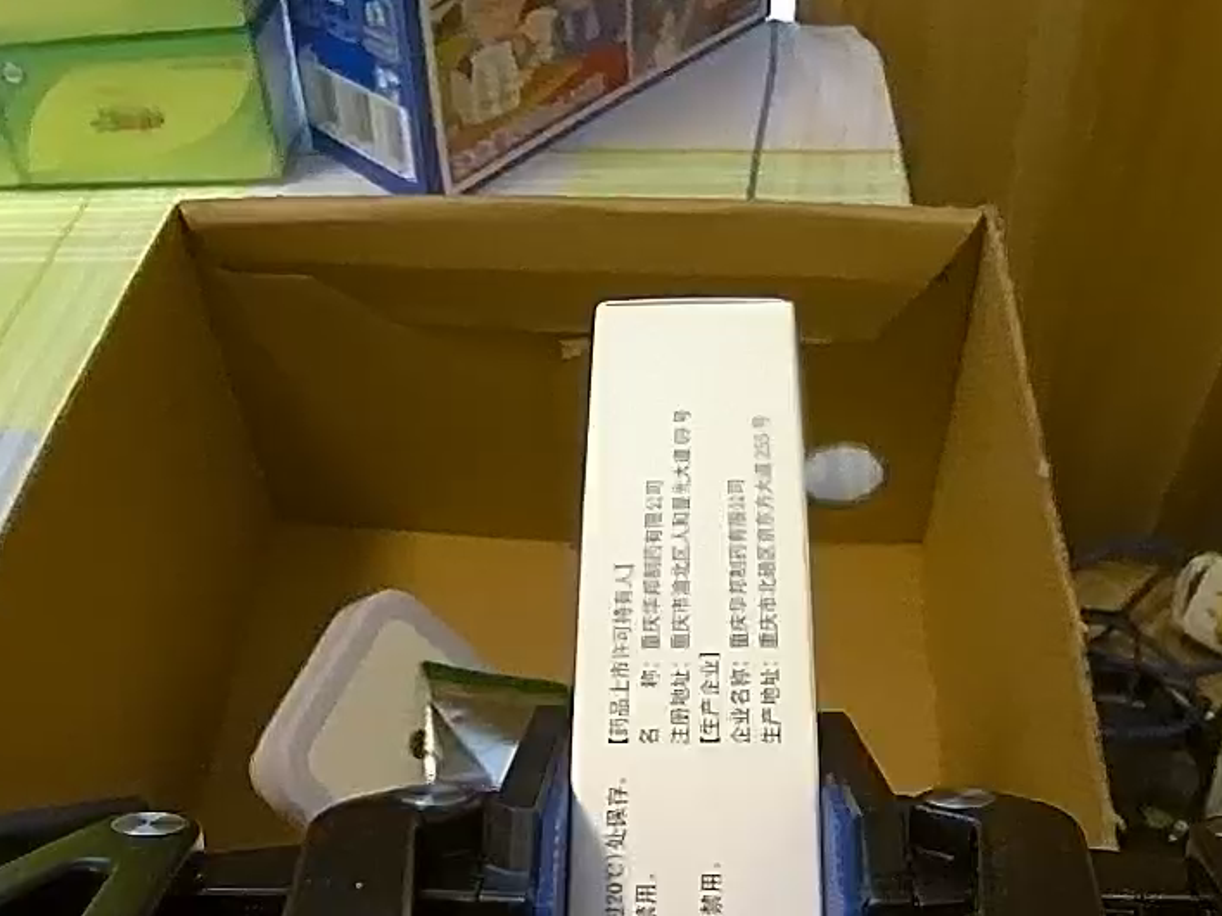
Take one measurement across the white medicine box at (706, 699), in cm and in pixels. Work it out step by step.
Actual span ≈ 2.4 cm
Edges: (572, 699), (816, 699)
Apparent span = 816 - 572 = 244 px
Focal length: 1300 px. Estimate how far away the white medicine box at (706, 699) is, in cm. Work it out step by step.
Distance = focal length · actual span / apparent span = 1300 · 2.4 / 244 = 12.8 cm
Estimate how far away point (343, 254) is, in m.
0.323
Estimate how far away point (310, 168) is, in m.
0.545
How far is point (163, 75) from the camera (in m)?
0.493
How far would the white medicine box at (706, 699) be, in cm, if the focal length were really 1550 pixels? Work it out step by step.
Distance = focal length · actual span / apparent span = 1550 · 2.4 / 244 = 15.2 cm
